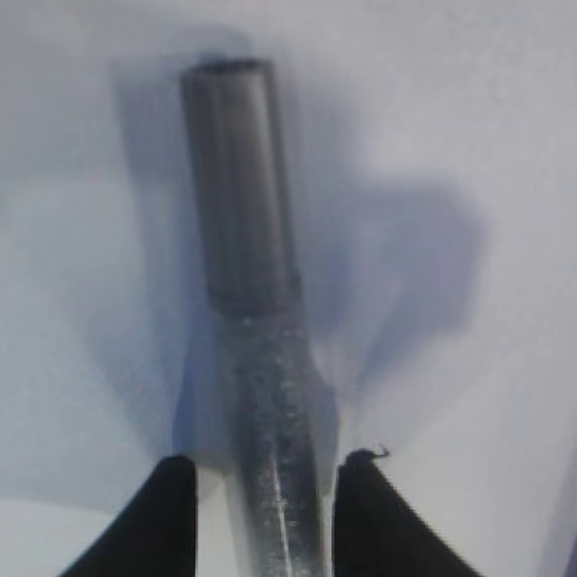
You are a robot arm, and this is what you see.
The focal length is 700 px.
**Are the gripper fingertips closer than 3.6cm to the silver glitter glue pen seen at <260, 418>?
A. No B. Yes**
B

